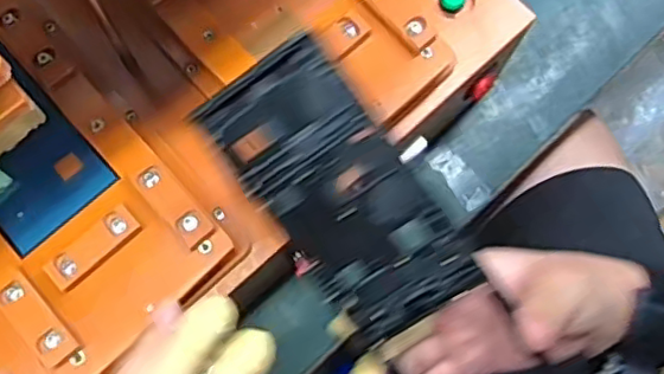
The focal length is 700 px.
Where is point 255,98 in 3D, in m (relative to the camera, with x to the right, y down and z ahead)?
(-0.036, -0.042, 0.330)

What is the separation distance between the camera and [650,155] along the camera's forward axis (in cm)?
114.2

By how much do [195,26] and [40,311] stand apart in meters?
0.192

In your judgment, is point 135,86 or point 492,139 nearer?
point 135,86

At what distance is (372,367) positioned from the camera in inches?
14.35

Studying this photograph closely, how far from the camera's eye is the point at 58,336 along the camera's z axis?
1.252ft

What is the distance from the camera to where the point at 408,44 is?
42.7cm

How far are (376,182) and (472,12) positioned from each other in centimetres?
20.0

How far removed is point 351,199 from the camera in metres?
0.339

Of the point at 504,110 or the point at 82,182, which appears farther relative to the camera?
the point at 504,110

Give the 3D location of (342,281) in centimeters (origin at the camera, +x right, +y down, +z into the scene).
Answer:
(0.5, 4.7, 35.2)

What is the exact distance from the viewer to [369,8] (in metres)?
0.431

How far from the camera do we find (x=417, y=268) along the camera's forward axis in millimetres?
349

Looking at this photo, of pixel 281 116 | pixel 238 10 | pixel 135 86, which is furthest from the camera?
pixel 135 86

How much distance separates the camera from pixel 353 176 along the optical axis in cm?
33.7

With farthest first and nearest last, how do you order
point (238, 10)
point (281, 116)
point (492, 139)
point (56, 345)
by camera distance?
1. point (492, 139)
2. point (238, 10)
3. point (56, 345)
4. point (281, 116)

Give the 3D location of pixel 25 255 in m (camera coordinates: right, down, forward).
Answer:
(-0.173, 0.039, 0.396)

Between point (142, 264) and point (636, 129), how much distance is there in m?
0.844

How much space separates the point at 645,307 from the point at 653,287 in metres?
0.014

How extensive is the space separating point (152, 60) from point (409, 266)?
0.253 m

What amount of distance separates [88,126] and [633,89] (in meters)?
0.852

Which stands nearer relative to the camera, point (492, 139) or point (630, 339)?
point (630, 339)

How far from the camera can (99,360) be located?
0.386 metres
